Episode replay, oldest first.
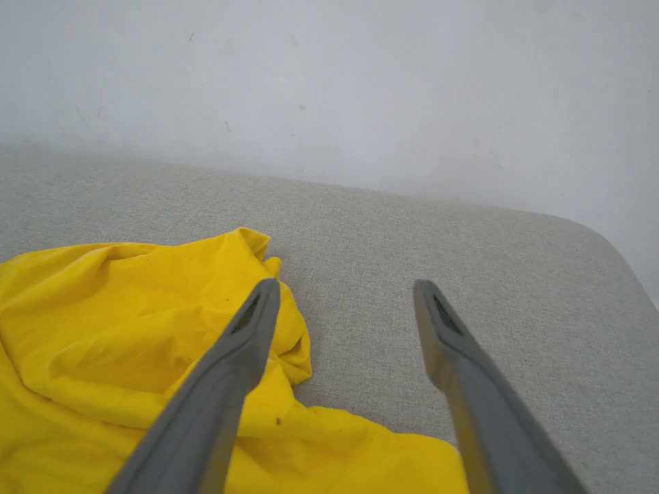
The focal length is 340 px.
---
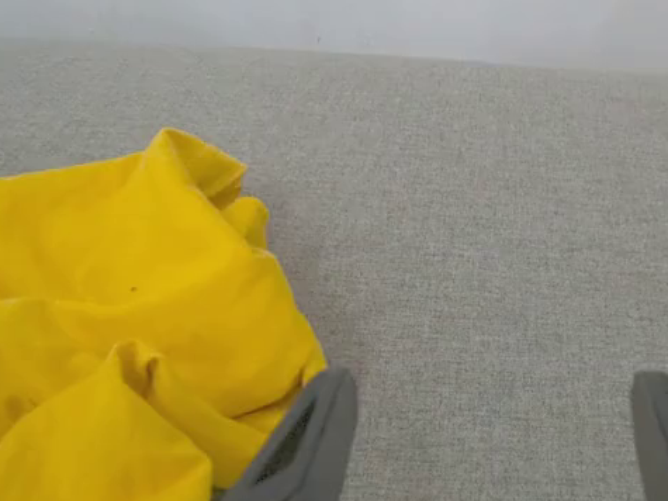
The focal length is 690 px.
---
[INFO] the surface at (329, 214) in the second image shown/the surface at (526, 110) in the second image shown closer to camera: the surface at (329, 214) in the second image shown
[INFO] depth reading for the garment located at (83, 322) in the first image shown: 264 millimeters
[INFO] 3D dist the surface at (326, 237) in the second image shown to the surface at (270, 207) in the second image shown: 31 millimeters
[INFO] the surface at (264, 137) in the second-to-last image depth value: 557 millimeters
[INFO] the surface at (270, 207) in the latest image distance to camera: 305 millimeters
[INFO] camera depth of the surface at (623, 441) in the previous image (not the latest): 226 millimeters
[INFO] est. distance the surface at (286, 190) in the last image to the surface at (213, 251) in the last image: 89 millimeters
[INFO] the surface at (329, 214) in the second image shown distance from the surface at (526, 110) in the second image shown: 130 millimeters
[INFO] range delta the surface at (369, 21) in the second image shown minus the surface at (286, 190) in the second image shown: 227 millimeters
